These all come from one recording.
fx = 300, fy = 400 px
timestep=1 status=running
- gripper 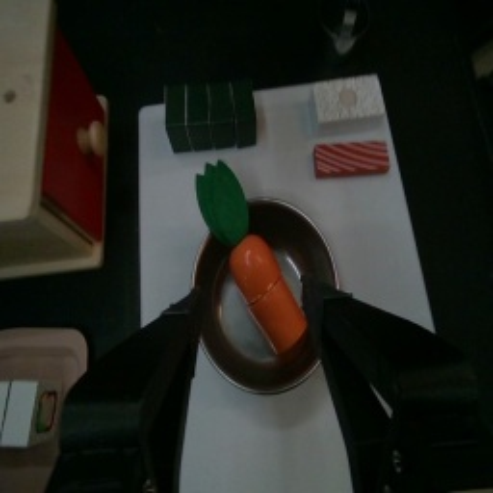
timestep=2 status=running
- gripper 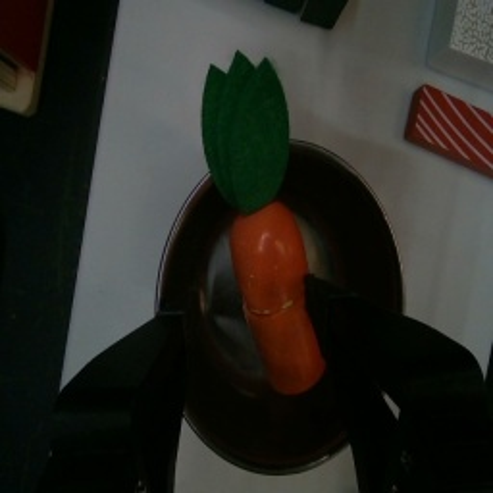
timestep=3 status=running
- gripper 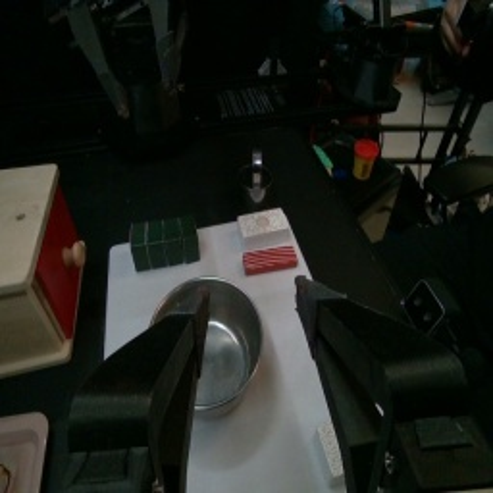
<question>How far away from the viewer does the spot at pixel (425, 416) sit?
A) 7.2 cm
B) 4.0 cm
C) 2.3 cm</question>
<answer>A</answer>
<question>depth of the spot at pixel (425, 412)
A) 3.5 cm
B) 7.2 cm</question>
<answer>B</answer>
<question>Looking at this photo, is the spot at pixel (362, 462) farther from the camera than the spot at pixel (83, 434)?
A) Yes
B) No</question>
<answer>A</answer>
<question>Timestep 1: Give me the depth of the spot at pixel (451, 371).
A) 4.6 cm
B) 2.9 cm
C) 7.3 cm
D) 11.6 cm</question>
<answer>C</answer>
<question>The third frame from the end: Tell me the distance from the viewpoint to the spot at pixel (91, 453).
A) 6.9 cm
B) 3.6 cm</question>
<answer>A</answer>
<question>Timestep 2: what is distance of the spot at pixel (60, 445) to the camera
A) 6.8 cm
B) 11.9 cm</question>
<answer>A</answer>
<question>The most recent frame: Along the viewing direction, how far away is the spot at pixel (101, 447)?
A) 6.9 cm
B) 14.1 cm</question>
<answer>A</answer>
